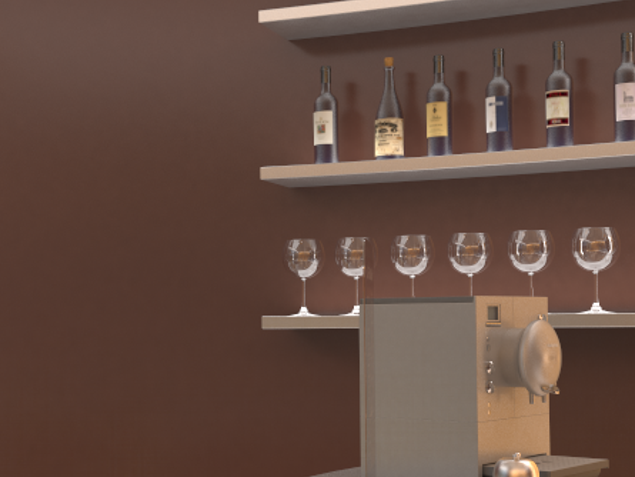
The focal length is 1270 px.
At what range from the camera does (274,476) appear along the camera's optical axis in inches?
149

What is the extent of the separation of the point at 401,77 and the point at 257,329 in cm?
86

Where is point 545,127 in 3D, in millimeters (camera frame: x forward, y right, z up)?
(3437, 596, 289)

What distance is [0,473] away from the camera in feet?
13.0

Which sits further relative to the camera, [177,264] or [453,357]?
[177,264]

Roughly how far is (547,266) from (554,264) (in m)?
0.13

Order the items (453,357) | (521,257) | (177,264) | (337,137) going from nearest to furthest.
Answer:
(453,357) → (521,257) → (337,137) → (177,264)

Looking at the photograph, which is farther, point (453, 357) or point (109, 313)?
point (109, 313)

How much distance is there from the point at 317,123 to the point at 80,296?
959 mm

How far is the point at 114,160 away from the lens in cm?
397

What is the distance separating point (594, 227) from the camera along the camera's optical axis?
10.9 ft

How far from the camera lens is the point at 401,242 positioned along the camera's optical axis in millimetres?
3528

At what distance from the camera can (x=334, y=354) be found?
3.76 meters

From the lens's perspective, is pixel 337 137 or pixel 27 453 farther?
pixel 27 453

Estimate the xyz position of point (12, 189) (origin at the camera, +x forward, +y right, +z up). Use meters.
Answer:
(4.02, -0.98, 0.16)

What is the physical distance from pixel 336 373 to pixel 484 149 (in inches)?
30.5

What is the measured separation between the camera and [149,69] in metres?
3.96

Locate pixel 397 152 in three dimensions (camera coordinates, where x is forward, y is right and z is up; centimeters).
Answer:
(358, 22, 24)

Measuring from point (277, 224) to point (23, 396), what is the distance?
0.99 metres

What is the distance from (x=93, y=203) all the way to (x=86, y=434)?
73cm

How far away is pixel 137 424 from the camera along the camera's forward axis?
12.8 feet

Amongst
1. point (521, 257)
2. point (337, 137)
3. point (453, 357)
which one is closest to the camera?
point (453, 357)

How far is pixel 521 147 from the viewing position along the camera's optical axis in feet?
11.8
